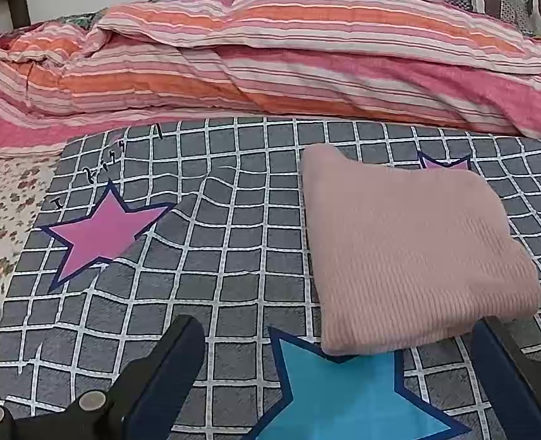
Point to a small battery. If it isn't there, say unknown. unknown
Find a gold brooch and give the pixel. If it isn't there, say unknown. unknown
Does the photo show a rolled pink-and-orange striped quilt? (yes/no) Yes
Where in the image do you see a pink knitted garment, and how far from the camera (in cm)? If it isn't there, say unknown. column 410, row 249, 32.9 centimetres
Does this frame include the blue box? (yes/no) No
